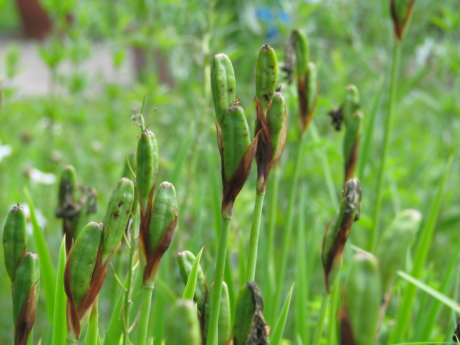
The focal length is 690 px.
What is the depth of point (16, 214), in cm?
30.8
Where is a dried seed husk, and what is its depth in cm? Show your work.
Position in the image: (340, 231)
Edge pixels: (326, 290), (355, 178)
Size in pixels = √((355 − 326)² + (290 − 178)²) = 116 px
Physical size ≈ 5.6 cm
Depth = focal length × physical size ÷ size in pixels = 690 × 5.6 ÷ 116 = 33.3 cm
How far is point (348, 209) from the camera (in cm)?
32.7
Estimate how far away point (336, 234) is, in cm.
32.7
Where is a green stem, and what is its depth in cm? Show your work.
Position in the image: (385, 146)
Edge pixels: (372, 250), (398, 43)
Size in pixels = √((398 − 372)² + (250 − 43)²) = 209 px
Physical size ≈ 14.1 cm
Depth = focal length × physical size ÷ size in pixels = 690 × 14.1 ÷ 209 = 46.6 cm
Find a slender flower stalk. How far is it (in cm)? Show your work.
Position in the image: (265, 140)
Edge pixels: (252, 279), (273, 49)
Size in pixels = √((273 − 252)² + (279 − 49)²) = 231 px
Physical size ≈ 10.3 cm
Depth = focal length × physical size ÷ size in pixels = 690 × 10.3 ÷ 231 = 30.8 cm
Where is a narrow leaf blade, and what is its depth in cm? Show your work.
Position in the image: (192, 278)
Edge pixels: (187, 298), (203, 246)
Size in pixels = √((203 − 187)² + (298 − 246)²) = 54 px
Physical size ≈ 2.5 cm
Depth = focal length × physical size ÷ size in pixels = 690 × 2.5 ÷ 54 = 31.9 cm
